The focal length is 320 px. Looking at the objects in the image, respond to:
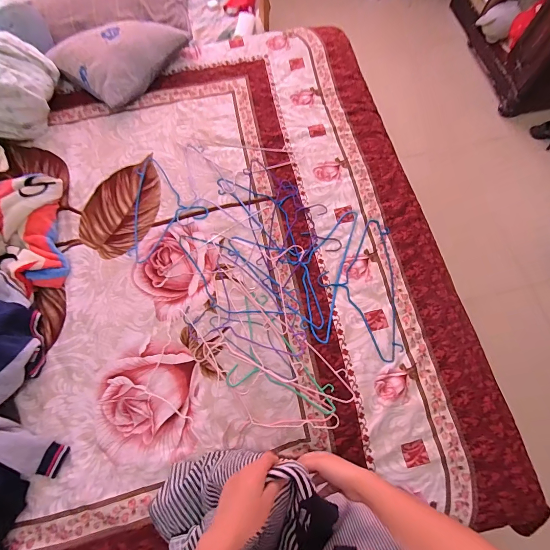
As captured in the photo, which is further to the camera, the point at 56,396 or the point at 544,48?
the point at 544,48

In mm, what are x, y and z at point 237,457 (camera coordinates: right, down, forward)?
(-80, 394, 688)

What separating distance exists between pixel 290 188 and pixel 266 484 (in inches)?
32.40

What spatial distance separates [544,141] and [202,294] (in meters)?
2.025

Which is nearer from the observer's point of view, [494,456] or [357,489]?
[357,489]

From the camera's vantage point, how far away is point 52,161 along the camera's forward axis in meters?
1.080

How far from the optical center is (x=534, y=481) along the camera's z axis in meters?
0.784

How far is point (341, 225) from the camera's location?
101.8 centimetres

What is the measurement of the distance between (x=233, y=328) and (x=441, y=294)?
24.49 inches

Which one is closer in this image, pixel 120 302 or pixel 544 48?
pixel 120 302

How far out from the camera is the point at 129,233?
99.9 centimetres

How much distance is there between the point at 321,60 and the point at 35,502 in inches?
66.09

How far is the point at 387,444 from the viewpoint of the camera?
0.811 m

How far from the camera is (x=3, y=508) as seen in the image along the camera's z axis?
78.0 centimetres

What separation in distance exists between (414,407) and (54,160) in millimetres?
1356

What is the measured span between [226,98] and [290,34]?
439 millimetres

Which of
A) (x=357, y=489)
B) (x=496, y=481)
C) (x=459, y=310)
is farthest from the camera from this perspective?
(x=459, y=310)

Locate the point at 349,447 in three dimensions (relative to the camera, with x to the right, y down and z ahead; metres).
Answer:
(0.191, 0.443, 0.818)

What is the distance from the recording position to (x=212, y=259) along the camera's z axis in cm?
98.0

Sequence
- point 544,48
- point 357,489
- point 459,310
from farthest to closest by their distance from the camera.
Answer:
1. point 544,48
2. point 459,310
3. point 357,489

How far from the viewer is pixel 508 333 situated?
1.604 meters

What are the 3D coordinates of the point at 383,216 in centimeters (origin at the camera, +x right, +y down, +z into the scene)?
(35.1, -18.8, 103.0)

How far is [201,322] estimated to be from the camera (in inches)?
35.40
